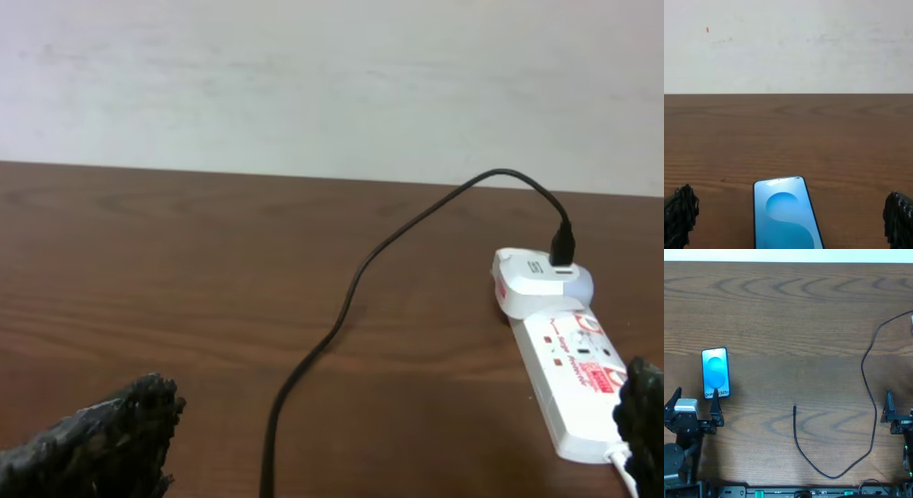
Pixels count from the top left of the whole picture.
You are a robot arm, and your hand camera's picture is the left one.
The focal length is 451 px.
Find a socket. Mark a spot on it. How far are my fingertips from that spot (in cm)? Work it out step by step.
Where the fingertips would meet: at (383, 411), depth ≈ 9.5 cm
Socket: at (569, 368), depth ≈ 29.4 cm
Ahead = object depth - fingertip depth = 29.4 - 9.5 = 19.9 cm
Right of the fingertips ≈ 12.2 cm
Down from the fingertips ≈ 4.5 cm
Distance = sqrt(ahead^2 + right^2 + down^2) = sqrt(19.9^2 + 12.2^2 + 4.5^2) = 23.8 cm
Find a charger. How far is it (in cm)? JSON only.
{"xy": [562, 246], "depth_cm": 34.7}
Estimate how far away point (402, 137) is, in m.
0.59
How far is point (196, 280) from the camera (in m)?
0.41
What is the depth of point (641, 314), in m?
0.39
